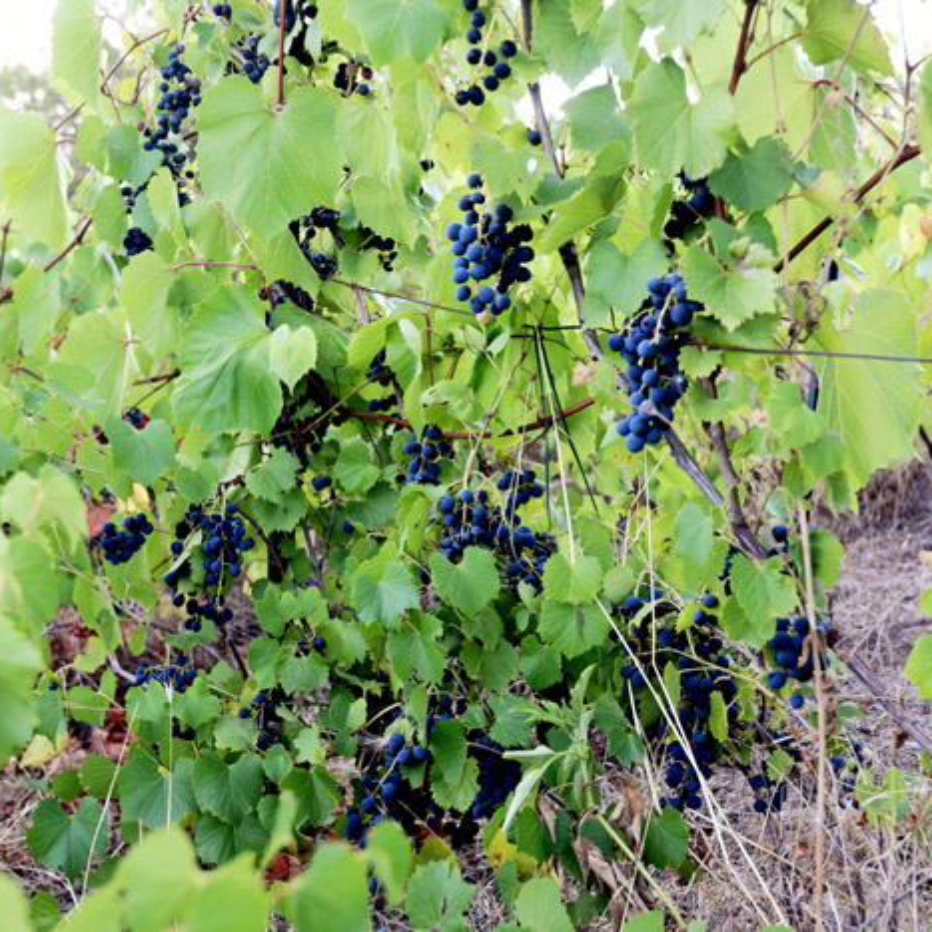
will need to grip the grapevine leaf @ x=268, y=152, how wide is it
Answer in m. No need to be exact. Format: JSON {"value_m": 0.11}
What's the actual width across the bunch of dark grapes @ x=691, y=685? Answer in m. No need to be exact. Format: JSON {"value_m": 0.08}
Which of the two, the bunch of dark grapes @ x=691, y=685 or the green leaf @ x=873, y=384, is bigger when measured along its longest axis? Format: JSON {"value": "bunch of dark grapes"}
